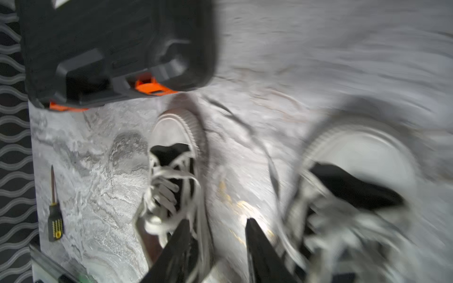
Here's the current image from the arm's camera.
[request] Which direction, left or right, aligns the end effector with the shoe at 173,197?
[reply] left
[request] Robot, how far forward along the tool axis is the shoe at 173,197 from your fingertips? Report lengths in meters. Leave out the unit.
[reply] 0.079
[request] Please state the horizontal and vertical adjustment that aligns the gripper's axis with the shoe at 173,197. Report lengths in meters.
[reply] left 0.056 and down 0.057
